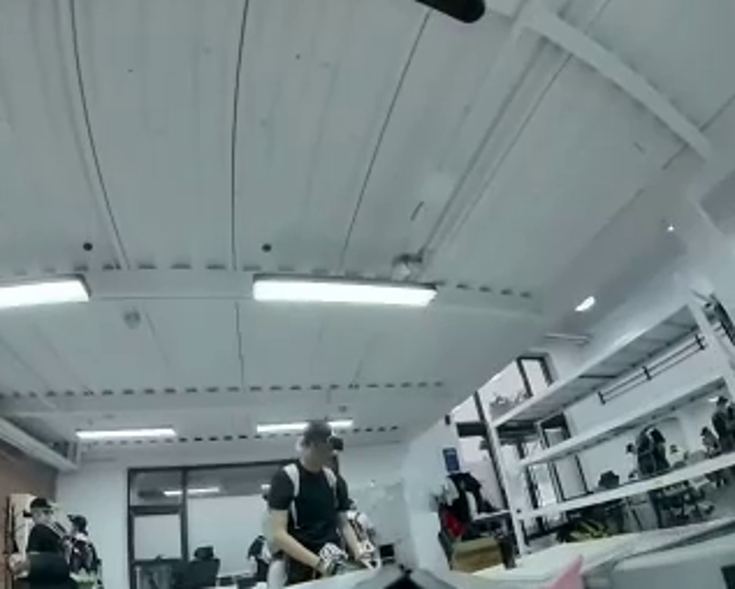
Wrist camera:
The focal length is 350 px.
Prompt: Which one is farther, camera-wise: point (485, 158) or point (124, 583)?
Response: Point (124, 583).

Prompt: Which lies at a shorter distance from the camera: point (367, 114) or point (603, 186)?
Response: Point (367, 114).

Prompt: I'd like the distance from the camera to point (603, 179).
Response: 1.97 m.

Prompt: Give me the depth of point (337, 265).
Response: 2.35 m.

Prompt: Give the depth of point (367, 221) relative to the camera.
Response: 2.13 m.

Prompt: What's the distance between point (124, 583) and point (485, 158)?
Response: 5.66 m.

Prompt: What is the true 3D distance from point (337, 265) to point (367, 114)?
Response: 0.97 m.

